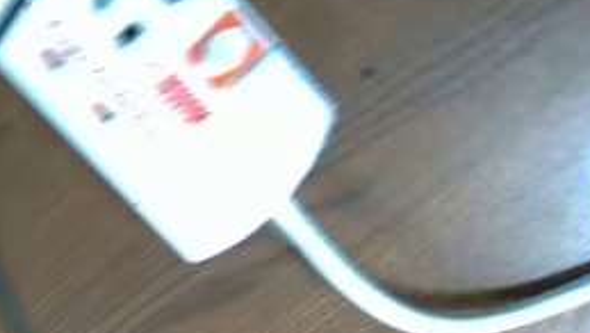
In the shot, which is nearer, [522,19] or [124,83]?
[124,83]

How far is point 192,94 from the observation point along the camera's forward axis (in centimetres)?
23.6

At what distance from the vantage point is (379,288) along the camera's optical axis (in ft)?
0.934

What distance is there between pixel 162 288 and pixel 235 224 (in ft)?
0.153

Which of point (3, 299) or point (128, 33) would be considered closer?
point (128, 33)

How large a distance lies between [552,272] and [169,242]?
0.455 ft

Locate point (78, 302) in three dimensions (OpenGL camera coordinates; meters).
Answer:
(-0.083, -0.052, -0.273)

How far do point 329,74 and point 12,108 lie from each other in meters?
0.113

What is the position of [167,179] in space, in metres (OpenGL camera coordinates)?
(-0.042, -0.004, -0.242)

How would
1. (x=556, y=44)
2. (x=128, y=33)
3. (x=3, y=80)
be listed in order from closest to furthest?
1. (x=128, y=33)
2. (x=3, y=80)
3. (x=556, y=44)

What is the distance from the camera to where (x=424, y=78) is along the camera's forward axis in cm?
27.0

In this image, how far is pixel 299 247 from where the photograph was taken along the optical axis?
0.911ft

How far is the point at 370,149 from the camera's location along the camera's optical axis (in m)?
0.273

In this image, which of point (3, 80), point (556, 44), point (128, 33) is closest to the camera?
point (128, 33)

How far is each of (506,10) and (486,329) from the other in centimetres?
11.4

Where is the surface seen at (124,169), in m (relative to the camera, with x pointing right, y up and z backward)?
(-0.057, -0.001, -0.239)

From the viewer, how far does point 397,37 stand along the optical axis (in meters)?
0.266

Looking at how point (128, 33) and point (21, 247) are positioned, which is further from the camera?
point (21, 247)

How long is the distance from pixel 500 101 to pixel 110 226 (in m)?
0.144

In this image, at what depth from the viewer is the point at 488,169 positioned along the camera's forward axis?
280mm

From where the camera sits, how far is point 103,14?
8.88 inches

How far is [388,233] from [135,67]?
0.111 metres

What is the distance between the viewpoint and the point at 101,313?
275mm
